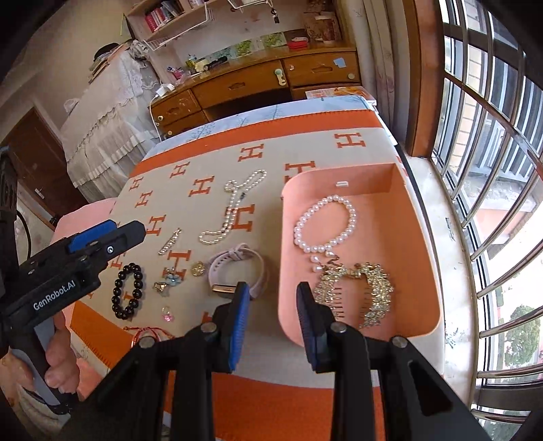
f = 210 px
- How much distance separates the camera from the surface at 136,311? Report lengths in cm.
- 24.5cm
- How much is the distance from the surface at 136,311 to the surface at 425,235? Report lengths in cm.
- 39.6cm
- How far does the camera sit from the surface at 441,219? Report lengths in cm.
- 52.7cm
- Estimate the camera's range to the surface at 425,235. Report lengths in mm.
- 188mm
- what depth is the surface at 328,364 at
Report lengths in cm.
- 6.4cm
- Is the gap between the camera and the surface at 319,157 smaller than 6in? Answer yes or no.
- No
